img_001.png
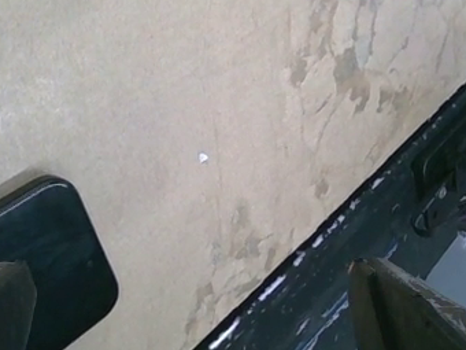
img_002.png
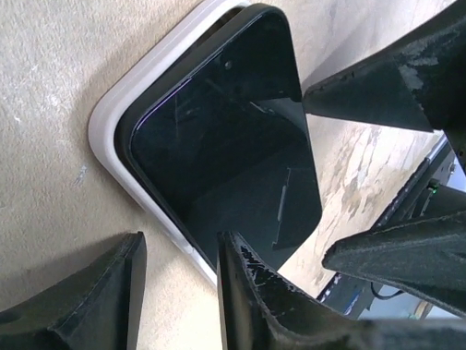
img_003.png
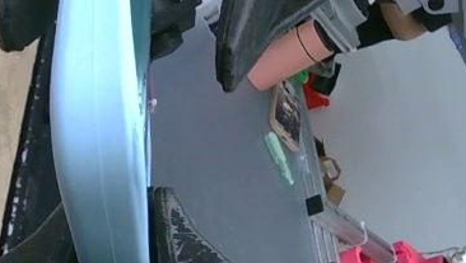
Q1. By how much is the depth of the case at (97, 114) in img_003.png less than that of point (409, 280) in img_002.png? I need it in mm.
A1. 72

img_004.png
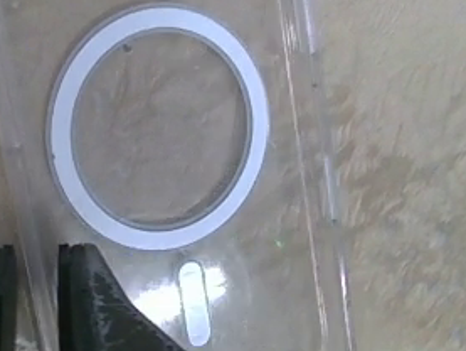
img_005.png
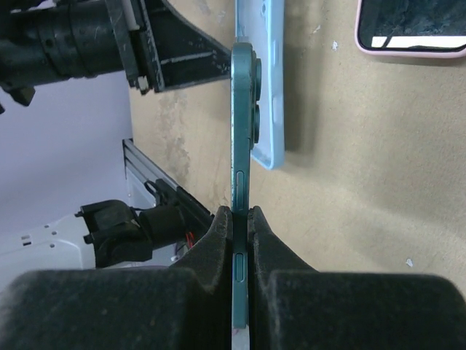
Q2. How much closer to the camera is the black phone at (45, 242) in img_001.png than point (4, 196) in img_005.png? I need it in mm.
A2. 390

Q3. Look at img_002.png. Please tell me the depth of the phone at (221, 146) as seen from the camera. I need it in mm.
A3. 140

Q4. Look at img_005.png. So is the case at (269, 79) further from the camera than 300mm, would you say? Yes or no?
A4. No

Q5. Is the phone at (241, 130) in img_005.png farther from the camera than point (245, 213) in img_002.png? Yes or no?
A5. No

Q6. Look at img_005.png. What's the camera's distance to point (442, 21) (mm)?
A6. 161

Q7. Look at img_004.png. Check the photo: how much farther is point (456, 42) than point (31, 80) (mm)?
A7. 72

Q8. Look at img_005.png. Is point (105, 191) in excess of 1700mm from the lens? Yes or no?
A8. No

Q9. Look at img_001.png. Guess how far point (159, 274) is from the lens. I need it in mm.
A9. 289

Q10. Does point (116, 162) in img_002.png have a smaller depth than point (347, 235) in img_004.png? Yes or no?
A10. Yes

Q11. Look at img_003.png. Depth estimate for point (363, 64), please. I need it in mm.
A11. 3192

